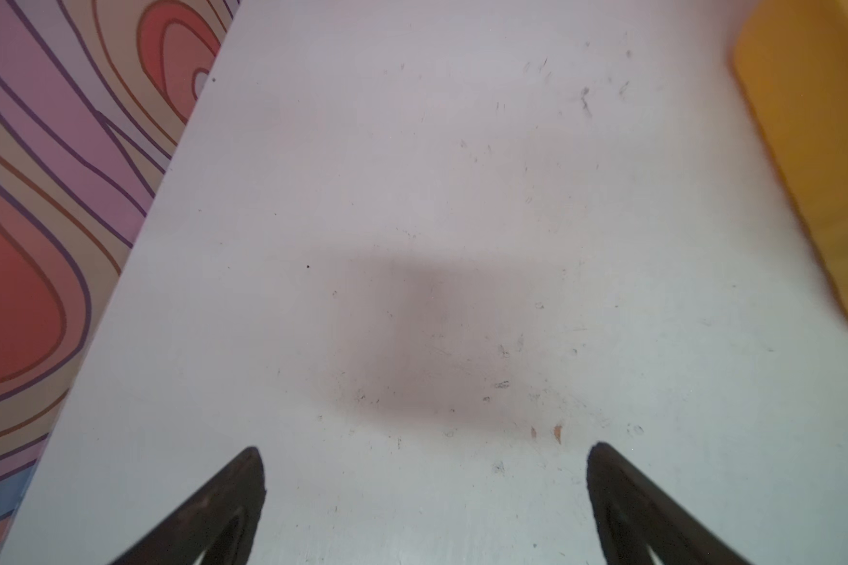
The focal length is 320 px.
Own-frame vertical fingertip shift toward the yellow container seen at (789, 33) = up
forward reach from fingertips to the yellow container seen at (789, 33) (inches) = 5.6
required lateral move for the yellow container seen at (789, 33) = right
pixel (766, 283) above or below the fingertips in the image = above
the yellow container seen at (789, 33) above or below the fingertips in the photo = above
